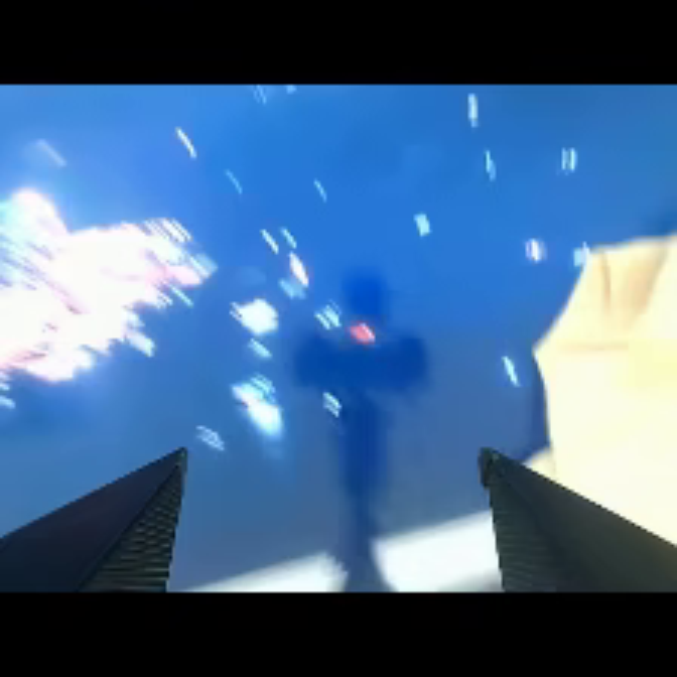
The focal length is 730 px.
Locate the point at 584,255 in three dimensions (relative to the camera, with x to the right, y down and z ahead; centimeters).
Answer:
(14.3, -5.1, 38.5)

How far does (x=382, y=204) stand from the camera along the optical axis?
394mm

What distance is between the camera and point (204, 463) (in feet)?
1.356

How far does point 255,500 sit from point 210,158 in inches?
7.57

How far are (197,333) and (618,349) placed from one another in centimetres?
22.3

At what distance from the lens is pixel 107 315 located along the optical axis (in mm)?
411

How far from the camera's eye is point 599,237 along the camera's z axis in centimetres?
38.4

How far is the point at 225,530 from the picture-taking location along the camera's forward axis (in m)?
0.416

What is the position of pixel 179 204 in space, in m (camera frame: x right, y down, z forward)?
(-0.076, -0.082, 0.403)

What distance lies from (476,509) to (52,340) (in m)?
0.257

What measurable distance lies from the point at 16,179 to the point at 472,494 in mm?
309

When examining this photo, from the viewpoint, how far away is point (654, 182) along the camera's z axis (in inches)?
14.94

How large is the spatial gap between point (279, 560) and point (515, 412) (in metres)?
0.157

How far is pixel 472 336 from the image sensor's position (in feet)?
1.294

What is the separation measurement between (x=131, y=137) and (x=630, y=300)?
0.279 m

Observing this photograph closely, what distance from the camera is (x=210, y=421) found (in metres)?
0.411

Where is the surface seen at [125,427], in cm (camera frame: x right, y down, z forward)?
(-10.9, 4.4, 41.6)

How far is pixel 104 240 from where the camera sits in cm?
40.7
